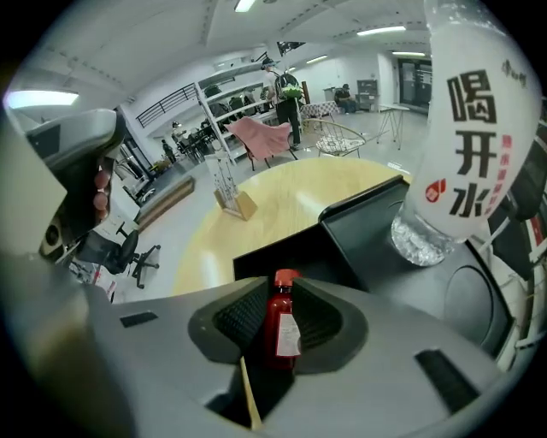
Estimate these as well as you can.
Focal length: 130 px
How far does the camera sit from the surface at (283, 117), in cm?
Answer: Roughly 195.1 cm from the viewpoint.
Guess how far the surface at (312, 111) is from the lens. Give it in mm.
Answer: Somewhere near 2595 mm.
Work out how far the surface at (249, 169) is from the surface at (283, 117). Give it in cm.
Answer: ~112.7 cm
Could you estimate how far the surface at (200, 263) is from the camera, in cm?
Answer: Somewhere near 23.9 cm.
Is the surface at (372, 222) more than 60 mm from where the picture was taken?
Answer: yes
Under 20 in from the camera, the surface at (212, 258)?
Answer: yes
